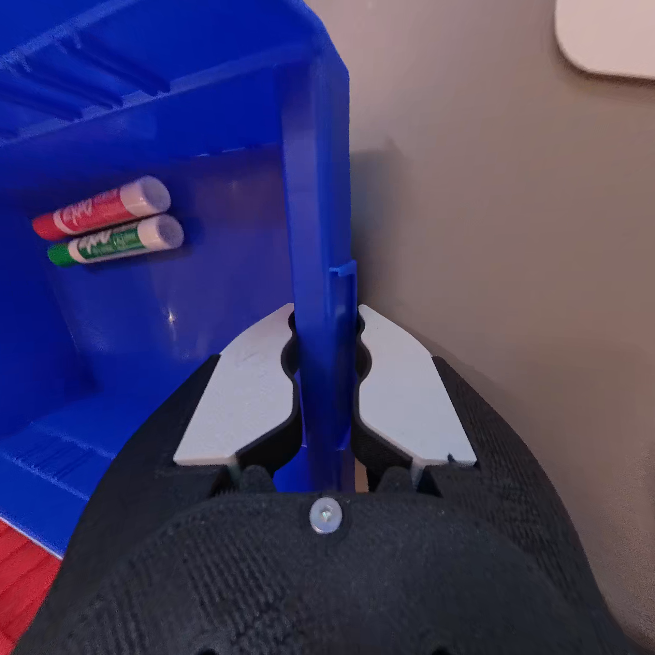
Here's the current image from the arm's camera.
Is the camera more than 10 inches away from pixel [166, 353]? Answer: no
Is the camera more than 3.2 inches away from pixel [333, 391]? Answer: yes
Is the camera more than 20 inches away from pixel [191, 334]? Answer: no
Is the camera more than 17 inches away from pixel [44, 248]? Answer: no
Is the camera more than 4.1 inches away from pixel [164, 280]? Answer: yes
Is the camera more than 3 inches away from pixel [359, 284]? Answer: yes
